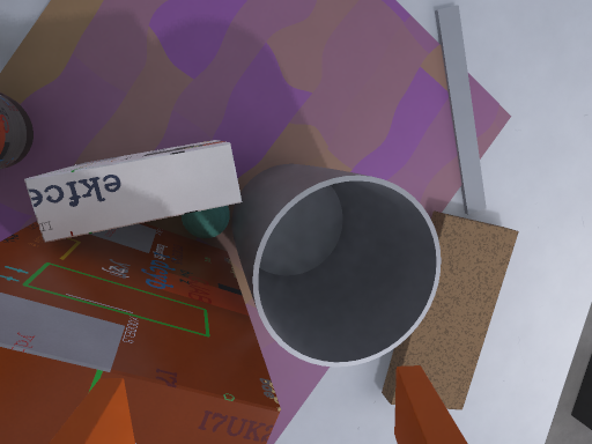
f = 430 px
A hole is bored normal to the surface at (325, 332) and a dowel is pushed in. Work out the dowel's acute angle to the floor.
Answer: 1 degree
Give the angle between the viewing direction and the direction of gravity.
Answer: 18 degrees
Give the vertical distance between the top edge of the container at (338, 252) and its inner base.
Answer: 156 millimeters
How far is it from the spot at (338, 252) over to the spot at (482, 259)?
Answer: 151 millimeters
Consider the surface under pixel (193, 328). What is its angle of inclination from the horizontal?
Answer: 90 degrees
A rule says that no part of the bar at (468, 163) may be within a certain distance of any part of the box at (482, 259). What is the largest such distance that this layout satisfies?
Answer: 4 millimeters
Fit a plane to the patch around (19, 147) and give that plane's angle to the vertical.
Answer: 0 degrees
